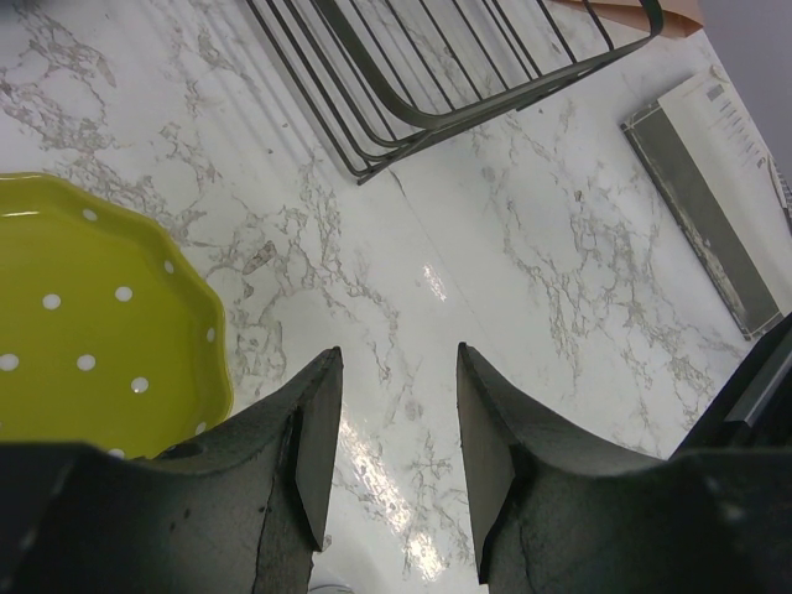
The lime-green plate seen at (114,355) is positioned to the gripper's left.
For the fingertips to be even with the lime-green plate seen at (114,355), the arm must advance 4.9 cm.
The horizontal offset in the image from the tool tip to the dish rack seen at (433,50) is 2.7 cm right.
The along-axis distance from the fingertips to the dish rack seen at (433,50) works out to 32.1 cm.
